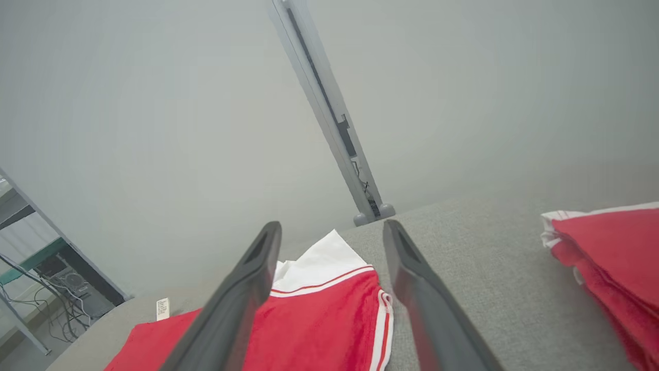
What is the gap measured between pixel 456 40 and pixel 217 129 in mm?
588

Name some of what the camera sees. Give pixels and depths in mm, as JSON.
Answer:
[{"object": "garment", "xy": [309, 320], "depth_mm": 265}, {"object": "grey post", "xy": [330, 114], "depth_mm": 617}]

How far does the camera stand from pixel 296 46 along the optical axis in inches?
21.99

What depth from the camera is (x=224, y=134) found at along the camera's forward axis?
66.1 cm

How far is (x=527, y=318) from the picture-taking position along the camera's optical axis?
18.6cm

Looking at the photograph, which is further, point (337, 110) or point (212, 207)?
point (212, 207)

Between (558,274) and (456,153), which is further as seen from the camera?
(456,153)

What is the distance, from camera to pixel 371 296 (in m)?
0.260

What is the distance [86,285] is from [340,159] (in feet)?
4.999

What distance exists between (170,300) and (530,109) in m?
0.846

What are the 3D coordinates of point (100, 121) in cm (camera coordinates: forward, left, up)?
(68.1, 63.1, 22.8)

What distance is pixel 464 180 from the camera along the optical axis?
0.638 meters

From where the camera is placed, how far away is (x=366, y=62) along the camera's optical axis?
21.68 inches

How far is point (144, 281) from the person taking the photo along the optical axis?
939 millimetres

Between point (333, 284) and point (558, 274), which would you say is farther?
point (333, 284)

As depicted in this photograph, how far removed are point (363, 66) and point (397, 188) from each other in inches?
12.10

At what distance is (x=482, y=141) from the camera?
1.929ft

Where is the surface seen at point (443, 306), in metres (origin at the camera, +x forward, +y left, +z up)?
(0.069, -0.032, -0.028)
